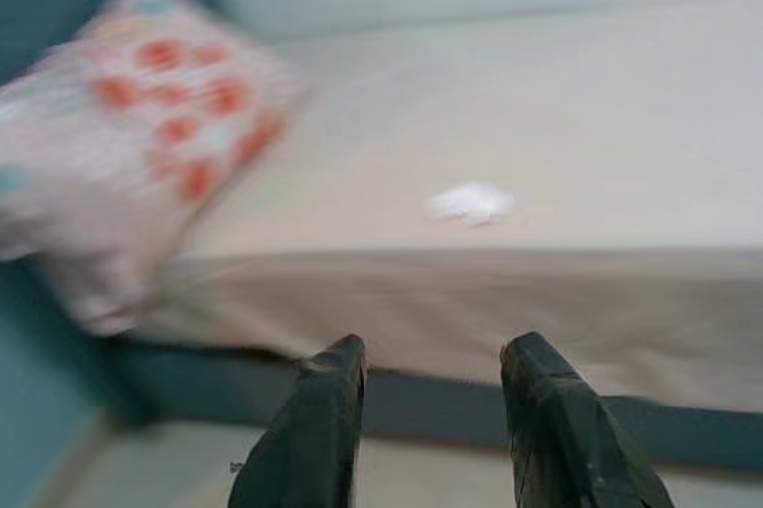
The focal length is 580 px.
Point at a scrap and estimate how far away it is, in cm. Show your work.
Position in the image: (473, 202)
Edge pixels: (431, 198), (510, 209)
Apparent span = √((510 − 431)² + (209 − 198)²) = 80 px
Physical span ≈ 11.1 cm
Distance = focal length × physical span ÷ apparent span = 580 × 11.1 ÷ 80 = 80.5 cm
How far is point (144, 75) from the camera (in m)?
0.882
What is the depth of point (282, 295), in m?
0.818
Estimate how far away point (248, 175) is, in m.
0.953
